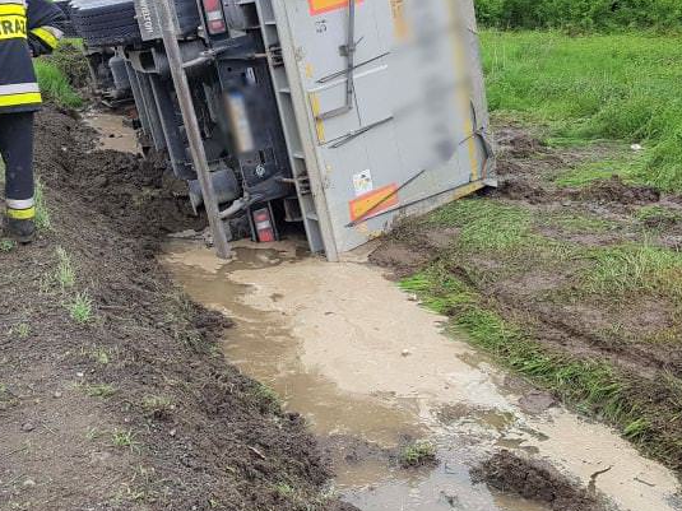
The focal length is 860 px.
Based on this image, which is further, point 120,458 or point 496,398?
point 496,398

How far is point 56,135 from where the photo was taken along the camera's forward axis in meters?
9.09

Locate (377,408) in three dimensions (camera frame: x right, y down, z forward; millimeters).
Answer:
(185, 762, 4345)

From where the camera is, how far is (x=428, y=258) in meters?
5.90

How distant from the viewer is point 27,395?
129 inches

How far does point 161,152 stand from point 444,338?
11.7 ft

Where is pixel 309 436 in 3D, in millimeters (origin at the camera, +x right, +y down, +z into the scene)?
(-149, 846, 4082)

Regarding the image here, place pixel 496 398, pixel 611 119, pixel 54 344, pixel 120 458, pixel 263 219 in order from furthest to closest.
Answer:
pixel 611 119 → pixel 263 219 → pixel 496 398 → pixel 54 344 → pixel 120 458

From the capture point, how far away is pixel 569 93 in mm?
9256

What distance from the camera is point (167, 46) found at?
18.3ft

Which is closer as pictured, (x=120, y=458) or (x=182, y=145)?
(x=120, y=458)

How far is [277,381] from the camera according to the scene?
4.69m

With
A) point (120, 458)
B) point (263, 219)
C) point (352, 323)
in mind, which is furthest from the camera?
point (263, 219)

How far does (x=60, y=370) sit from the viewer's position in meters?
3.47

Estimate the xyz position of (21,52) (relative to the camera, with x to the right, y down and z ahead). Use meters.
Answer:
(-1.70, -1.08, 4.52)

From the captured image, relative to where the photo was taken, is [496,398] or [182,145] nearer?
[496,398]

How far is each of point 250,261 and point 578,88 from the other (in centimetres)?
488

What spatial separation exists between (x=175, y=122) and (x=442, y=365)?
10.1ft

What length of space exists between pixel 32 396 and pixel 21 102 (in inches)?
75.9

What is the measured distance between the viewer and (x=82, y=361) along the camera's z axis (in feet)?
11.7

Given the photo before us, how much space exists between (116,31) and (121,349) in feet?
10.4

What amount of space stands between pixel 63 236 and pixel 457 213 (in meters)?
2.81

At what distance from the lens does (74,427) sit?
10.1 feet
